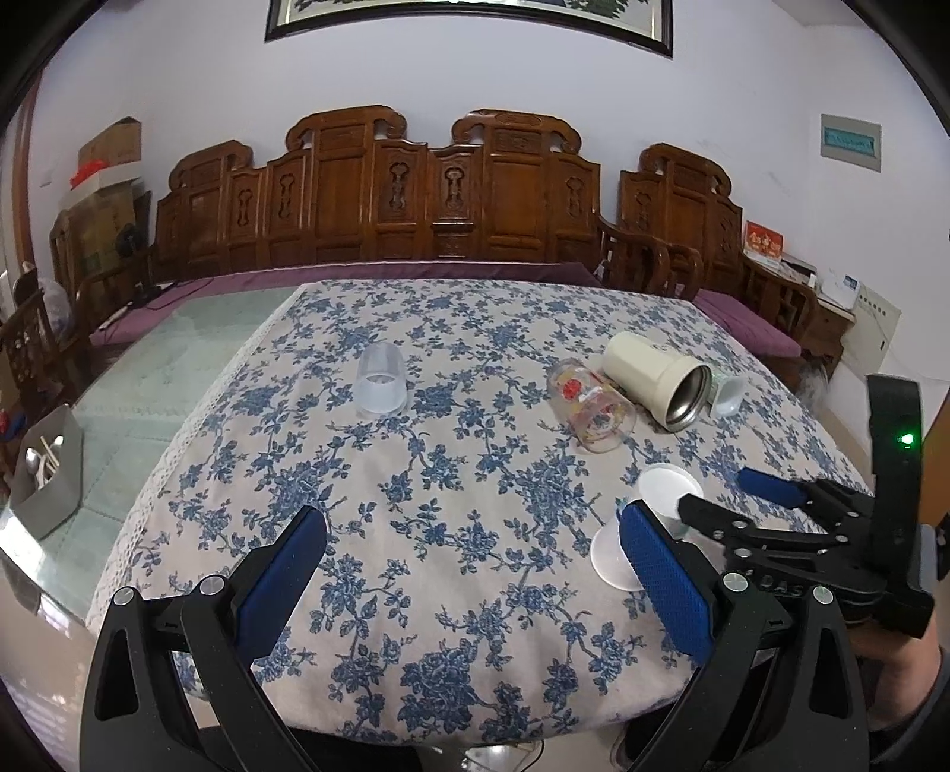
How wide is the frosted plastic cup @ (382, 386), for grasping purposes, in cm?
~5.8 cm
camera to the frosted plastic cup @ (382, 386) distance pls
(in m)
~0.388 m
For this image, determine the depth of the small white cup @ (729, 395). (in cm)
~42.5 cm
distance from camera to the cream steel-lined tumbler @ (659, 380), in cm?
~37.6 cm
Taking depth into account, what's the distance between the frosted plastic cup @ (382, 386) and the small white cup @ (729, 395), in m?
~0.462 m
